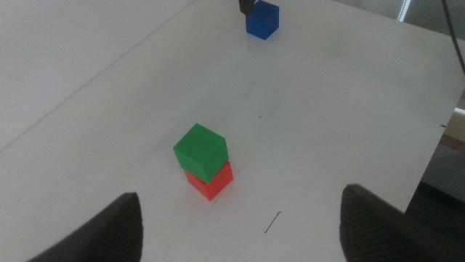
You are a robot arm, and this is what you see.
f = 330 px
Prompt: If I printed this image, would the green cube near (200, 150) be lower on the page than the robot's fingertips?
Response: no

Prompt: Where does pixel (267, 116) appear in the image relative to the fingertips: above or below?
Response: above

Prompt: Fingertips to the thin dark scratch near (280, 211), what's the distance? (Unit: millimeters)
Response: 375

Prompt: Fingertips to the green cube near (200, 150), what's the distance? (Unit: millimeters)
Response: 304

